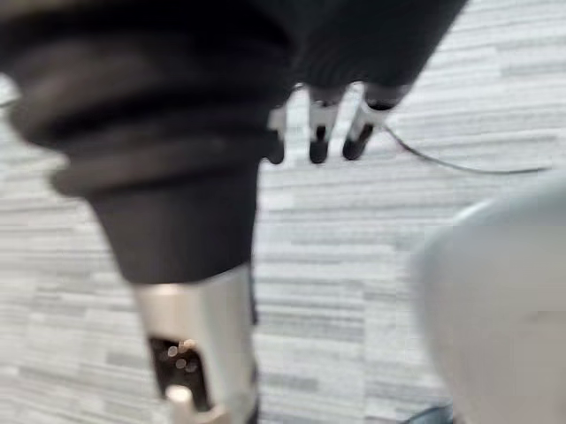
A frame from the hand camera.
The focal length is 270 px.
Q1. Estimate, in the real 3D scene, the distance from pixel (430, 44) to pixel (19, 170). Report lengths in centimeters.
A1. 128

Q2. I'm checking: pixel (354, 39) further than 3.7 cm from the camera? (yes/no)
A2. yes

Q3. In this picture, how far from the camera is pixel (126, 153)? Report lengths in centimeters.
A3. 5

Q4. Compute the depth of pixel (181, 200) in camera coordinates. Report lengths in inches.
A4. 2

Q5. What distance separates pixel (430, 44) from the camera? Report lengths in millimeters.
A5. 80

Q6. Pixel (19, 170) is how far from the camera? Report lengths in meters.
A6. 0.93

